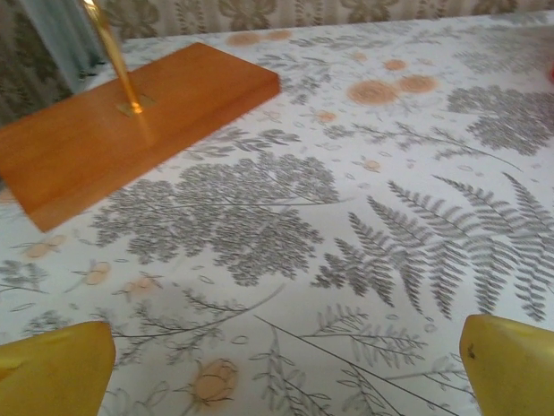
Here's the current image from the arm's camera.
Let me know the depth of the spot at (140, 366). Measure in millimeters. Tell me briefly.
Relative to the camera, the spot at (140, 366) sits at a depth of 158 millimeters.
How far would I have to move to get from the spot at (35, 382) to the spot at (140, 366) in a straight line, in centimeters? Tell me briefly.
Between the spot at (35, 382) and the spot at (140, 366), the distance is 9.9 centimeters.
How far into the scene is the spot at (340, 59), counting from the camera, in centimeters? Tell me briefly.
The z-distance from the camera to the spot at (340, 59) is 34.3 centimeters.
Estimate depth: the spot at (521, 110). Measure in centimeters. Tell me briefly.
Relative to the camera, the spot at (521, 110) sits at a depth of 26.1 centimeters.
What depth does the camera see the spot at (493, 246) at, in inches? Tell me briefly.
The camera sees the spot at (493, 246) at a depth of 7.2 inches.
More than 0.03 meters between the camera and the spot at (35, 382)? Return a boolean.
true
